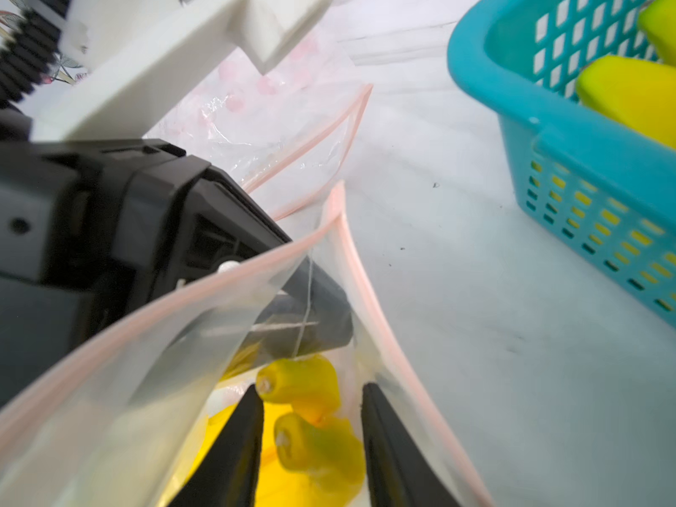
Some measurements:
<question>Is distance camera to the spot at pixel [513, 110] smaller than 8 inches? Write 1 for yes and 0 for no.</question>
<answer>1</answer>
<question>Is distance camera to the spot at pixel [549, 226] smaller than 10 inches? Write 1 for yes and 0 for no.</question>
<answer>1</answer>
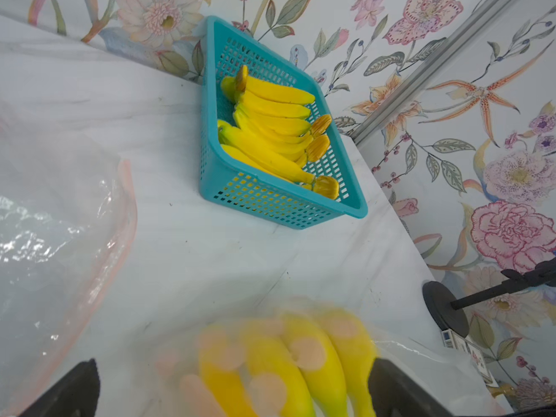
<question>Is distance camera to the spot at pixel [105, 58] smaller than 8.8 inches? Write 1 for yes and 0 for no.</question>
<answer>0</answer>
<question>Is distance camera to the spot at pixel [397, 13] smaller than 40 inches? Write 1 for yes and 0 for no.</question>
<answer>1</answer>
